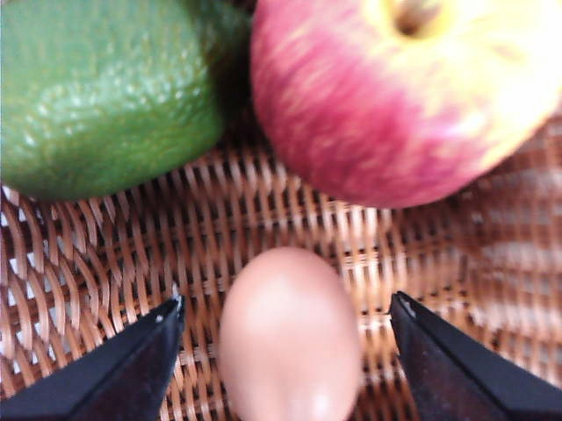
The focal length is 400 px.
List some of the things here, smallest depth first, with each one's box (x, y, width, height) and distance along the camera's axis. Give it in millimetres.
1. red yellow apple: [251, 0, 311, 207]; 71 mm
2. green avocado: [1, 0, 249, 200]; 91 mm
3. brown egg: [220, 247, 142, 174]; 108 mm
4. brown wicker basket: [0, 106, 562, 315]; 132 mm

